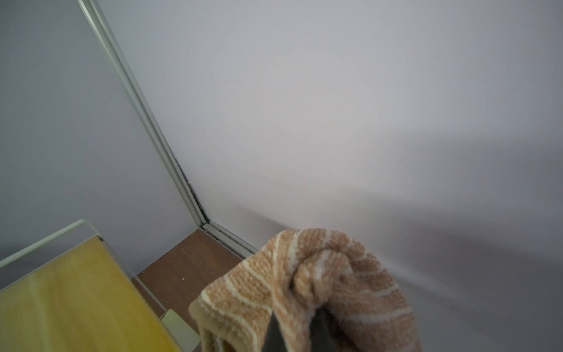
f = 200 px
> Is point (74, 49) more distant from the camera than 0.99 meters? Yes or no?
no
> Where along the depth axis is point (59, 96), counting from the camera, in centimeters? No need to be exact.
47 centimeters
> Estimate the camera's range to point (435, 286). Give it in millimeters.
248 millimeters
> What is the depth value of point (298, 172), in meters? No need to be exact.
0.30 meters
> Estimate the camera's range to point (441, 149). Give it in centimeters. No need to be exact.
17 centimeters
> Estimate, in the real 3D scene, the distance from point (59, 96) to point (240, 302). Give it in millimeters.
671 millimeters
